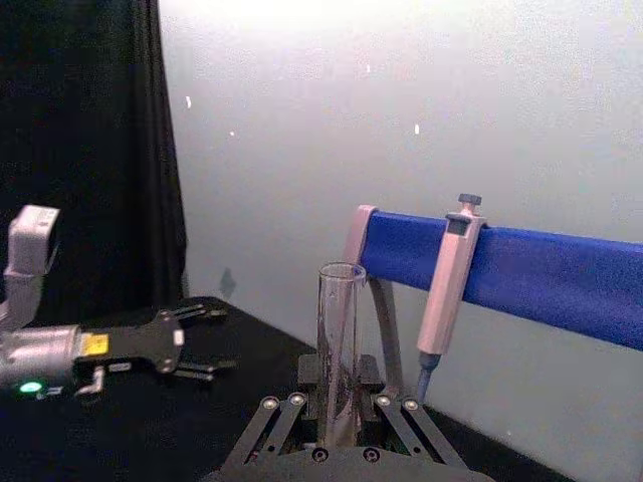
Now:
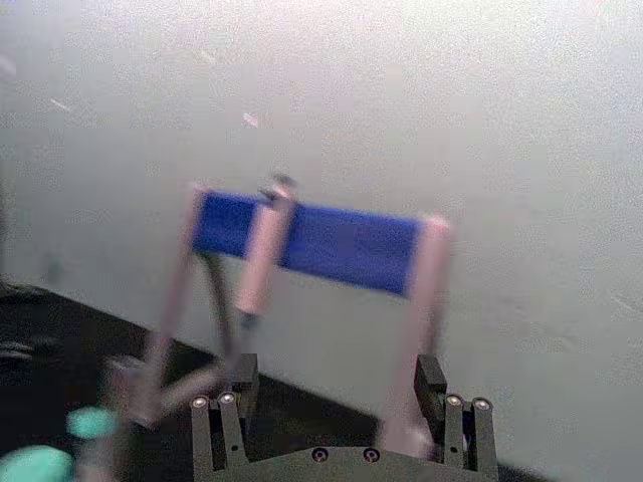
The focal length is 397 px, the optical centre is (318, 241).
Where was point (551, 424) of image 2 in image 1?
out of view
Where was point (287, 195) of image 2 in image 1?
[475, 217]
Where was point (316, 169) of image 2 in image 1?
[497, 184]
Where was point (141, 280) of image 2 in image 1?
[301, 298]
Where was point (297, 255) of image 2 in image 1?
[486, 288]
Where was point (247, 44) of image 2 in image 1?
[414, 55]
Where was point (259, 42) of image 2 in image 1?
[428, 51]
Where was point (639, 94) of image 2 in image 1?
out of view
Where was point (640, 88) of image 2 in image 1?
out of view
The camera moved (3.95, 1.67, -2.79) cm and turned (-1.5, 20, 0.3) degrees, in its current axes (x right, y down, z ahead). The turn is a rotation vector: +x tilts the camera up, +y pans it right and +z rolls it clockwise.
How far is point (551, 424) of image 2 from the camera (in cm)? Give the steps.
Same point in image 1: out of view, so can't triangulate
Estimated depth ≈ 41.5 cm
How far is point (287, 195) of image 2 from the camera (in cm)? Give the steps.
Same point in image 1: (475, 217)
Lens distortion: small
Without the rotation = (475, 217) rotated by (1.5, -20, -0.3) degrees = (329, 208)
Parallax in x = 329 − 287 = 42 px
Pixels from centre = 329 − 318 = 11 px
Depth = (focal length × move right − pixels from centre × move ahead) ÷ parallax = (397 × 3.95 − 11 × (-2.79)) ÷ 42 = (1568.15 − (-30.69)) ÷ 42 = 1598.84 ÷ 42 = 38.1 cm
